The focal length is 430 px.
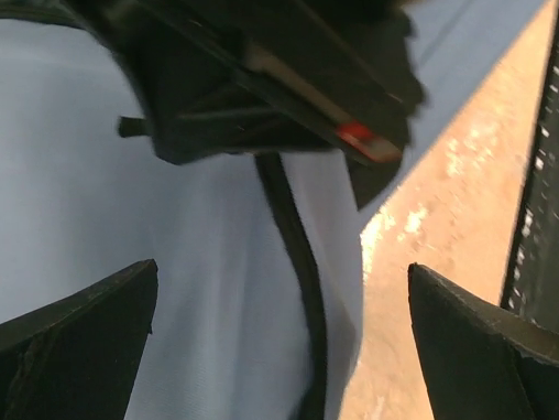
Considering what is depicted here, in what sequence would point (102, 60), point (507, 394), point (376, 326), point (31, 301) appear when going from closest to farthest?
point (507, 394) < point (31, 301) < point (102, 60) < point (376, 326)

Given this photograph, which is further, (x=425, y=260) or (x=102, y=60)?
(x=425, y=260)

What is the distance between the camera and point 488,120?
0.300 meters

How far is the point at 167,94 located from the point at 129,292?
0.190 ft

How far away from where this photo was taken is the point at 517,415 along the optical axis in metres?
0.072

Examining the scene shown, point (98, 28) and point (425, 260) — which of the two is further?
point (425, 260)

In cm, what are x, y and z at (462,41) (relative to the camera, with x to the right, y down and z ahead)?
(13.3, -12.3, 30.1)

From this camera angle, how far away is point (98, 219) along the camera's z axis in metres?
0.202

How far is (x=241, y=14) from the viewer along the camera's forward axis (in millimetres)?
66

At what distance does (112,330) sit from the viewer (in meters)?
0.116

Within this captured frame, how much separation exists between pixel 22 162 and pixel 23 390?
144mm

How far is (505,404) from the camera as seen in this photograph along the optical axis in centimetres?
7.7

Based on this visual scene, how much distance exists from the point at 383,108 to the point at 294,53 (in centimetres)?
2.4

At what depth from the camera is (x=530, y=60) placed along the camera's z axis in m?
0.303

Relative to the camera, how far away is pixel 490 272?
0.962 feet

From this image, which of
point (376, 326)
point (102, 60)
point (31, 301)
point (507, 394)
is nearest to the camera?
point (507, 394)

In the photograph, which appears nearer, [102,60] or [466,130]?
[102,60]

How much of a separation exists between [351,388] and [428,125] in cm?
18.9

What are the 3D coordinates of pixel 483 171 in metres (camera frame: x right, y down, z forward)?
(0.146, -0.028, 0.298)

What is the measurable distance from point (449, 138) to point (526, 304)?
129mm

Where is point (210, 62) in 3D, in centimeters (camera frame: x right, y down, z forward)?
(-1.7, -3.7, 10.8)

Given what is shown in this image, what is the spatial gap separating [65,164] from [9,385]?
14.5cm

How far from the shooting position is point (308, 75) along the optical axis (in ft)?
0.260
